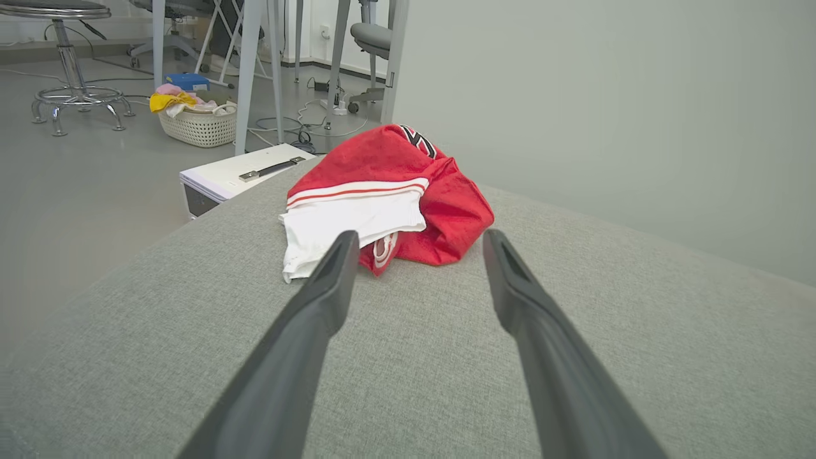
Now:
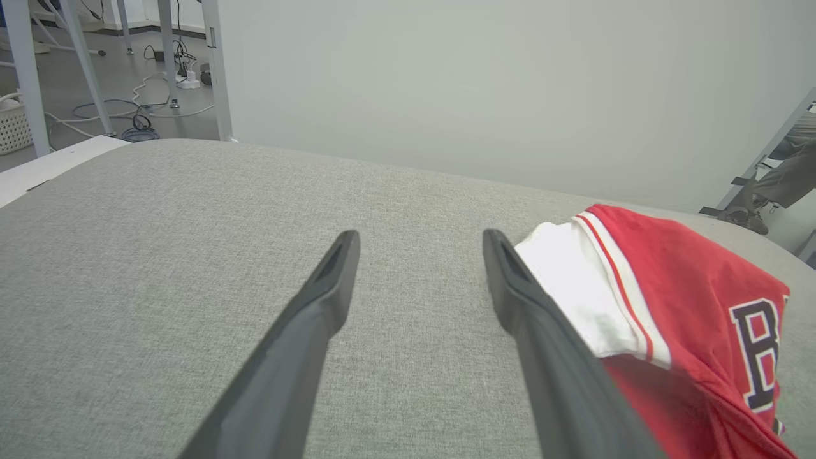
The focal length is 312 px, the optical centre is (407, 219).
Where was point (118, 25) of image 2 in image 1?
[291, 59]
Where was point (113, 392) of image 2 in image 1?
[365, 311]
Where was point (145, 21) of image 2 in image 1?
[309, 57]
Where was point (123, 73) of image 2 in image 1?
[291, 97]
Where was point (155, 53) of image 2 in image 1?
[316, 84]
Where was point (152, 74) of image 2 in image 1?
[312, 100]
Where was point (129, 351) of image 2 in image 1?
[371, 289]
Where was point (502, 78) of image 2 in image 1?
[647, 131]
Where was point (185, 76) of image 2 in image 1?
[337, 105]
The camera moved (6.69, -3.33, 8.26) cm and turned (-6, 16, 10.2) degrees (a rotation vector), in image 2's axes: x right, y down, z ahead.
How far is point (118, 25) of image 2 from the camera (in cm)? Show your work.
Same point in image 1: (291, 59)
Lens distortion: too large to triangulate
Depth ~ 209.2 cm
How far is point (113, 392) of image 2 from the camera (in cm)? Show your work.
Same point in image 1: (365, 311)
Lens distortion: too large to triangulate
Depth ~ 15.8 cm
